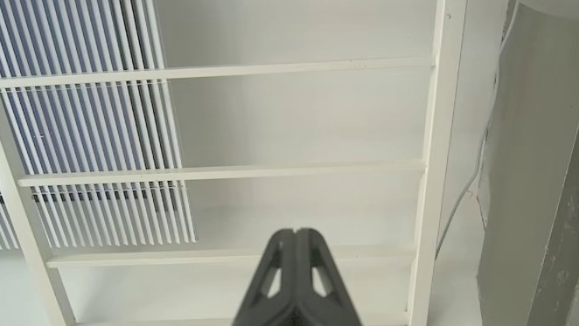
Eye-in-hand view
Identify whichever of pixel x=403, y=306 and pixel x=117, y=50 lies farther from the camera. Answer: pixel x=403, y=306
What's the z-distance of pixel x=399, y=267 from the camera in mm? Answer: approx. 1027 mm
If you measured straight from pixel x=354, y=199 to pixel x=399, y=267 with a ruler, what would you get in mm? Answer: approx. 198 mm
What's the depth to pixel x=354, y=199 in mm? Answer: approx. 1074 mm
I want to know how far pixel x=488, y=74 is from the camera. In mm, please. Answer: approx. 959 mm
